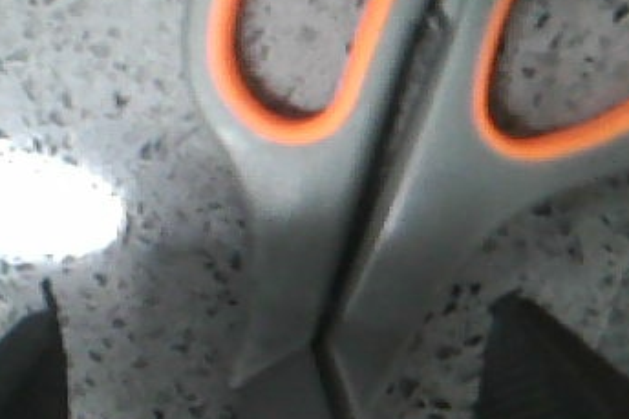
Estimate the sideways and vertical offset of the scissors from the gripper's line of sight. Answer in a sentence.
In the plane at right angles to the fingers, the tool must move to align with the scissors by 1.0 centimetres to the right and 0.7 centimetres up.
